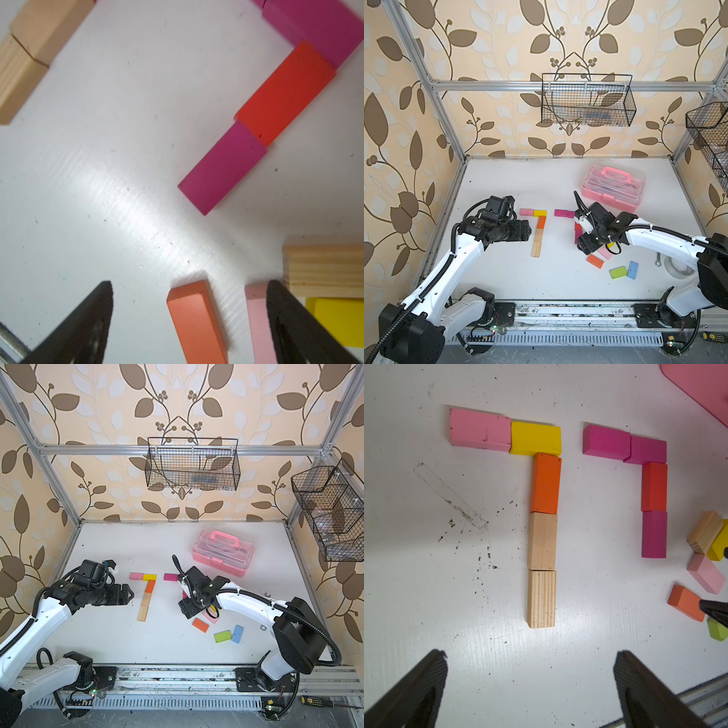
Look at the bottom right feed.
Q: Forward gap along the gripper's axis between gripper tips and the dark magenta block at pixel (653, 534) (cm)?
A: 18.4 centimetres.
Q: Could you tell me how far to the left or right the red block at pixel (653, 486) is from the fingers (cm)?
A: Right: 16.2 centimetres.
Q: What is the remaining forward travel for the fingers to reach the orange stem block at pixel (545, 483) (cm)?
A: 16.6 centimetres.
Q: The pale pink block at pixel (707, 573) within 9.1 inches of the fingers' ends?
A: No.
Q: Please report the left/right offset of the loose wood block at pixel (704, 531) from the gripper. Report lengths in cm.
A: Right: 25.5 centimetres.
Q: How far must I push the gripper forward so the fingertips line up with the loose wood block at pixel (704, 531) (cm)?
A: 21.3 centimetres.
